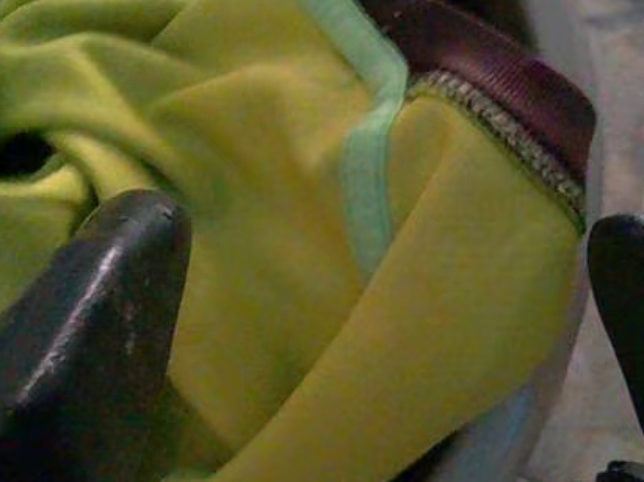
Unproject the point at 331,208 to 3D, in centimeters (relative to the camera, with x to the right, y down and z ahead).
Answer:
(0.2, -0.6, 11.4)

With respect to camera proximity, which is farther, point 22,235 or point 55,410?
point 22,235

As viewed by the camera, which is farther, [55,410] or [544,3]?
[544,3]

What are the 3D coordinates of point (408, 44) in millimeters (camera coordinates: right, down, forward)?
(17, -39, 122)

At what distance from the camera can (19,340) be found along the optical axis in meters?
0.064

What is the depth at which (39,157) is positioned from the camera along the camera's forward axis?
0.464ft

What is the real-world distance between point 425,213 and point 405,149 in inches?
0.53

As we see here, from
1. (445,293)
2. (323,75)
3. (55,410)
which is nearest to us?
(55,410)

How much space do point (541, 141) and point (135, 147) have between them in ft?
0.275

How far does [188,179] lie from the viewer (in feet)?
0.436

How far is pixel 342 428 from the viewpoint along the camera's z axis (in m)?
0.101

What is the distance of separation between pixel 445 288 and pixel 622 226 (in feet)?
0.093

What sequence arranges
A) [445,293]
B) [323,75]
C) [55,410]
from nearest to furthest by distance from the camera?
[55,410]
[445,293]
[323,75]

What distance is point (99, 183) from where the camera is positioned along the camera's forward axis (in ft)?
0.429

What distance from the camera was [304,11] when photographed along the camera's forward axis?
0.133 meters

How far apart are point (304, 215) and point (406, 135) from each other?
0.97 inches

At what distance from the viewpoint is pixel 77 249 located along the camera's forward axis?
0.248 ft

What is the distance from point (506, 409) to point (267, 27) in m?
0.092

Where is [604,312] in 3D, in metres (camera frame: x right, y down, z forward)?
(0.042, 0.011, 0.093)

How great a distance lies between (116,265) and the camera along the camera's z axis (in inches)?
2.87

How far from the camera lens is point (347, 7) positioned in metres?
0.130

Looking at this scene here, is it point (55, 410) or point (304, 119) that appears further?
point (304, 119)

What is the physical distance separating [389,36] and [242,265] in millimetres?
55
